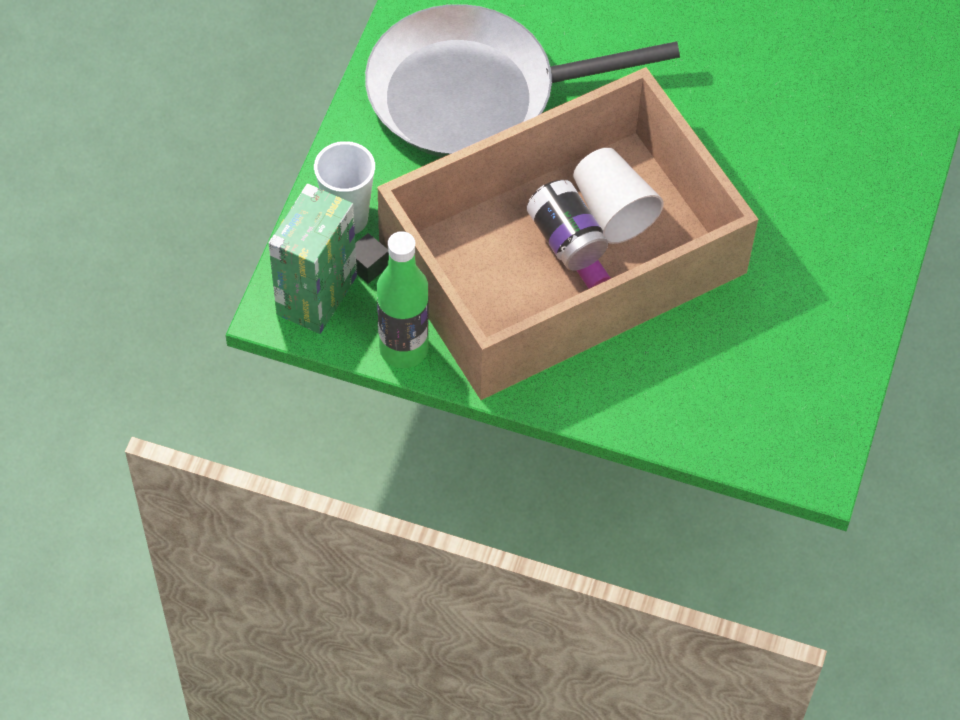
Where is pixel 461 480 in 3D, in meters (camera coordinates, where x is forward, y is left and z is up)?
(3.618, 0.029, -0.186)

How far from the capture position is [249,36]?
404.8 cm

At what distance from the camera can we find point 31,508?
11.747 ft

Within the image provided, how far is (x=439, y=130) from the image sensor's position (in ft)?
9.884

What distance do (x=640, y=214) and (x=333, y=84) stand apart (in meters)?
1.191

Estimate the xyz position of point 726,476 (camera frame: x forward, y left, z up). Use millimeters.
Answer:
(2770, -292, -138)

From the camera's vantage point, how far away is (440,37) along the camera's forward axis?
3.083m

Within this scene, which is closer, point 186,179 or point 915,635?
point 915,635

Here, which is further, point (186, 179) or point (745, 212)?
point (186, 179)

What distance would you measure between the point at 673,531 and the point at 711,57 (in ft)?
2.709

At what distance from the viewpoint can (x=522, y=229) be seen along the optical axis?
2.939m

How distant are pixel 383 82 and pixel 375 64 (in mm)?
27

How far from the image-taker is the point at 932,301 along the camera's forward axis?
3798 millimetres

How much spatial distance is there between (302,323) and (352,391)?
2.765ft

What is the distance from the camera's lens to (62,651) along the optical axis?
3462 mm

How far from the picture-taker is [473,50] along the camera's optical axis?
307.9cm

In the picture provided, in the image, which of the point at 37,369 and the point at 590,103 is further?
the point at 37,369
